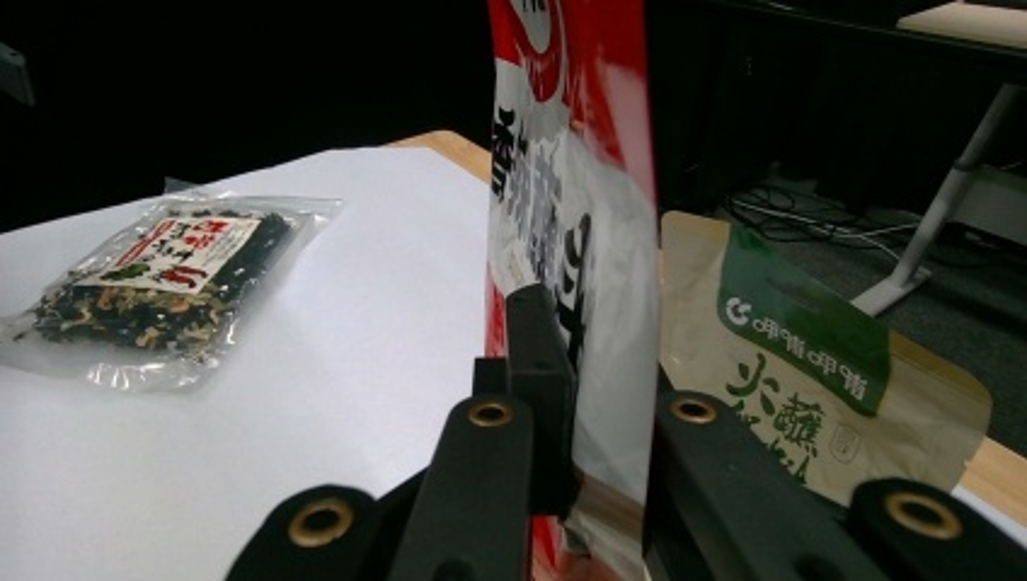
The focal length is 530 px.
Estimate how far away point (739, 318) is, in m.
0.22
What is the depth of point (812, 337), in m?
0.19
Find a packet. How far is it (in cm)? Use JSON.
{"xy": [127, 328], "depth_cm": 38.6}
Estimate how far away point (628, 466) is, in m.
0.07
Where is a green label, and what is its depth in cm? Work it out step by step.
Position in the image: (778, 308)
Edge pixels: (722, 268), (884, 382)
Span in pixels = sqrt((884 - 722)**2 + (382 - 268)**2) = 198 px
True span ~ 7.0 cm
Depth = focal length * true span / span in pixels = 530 * 7.0 / 198 = 18.7 cm
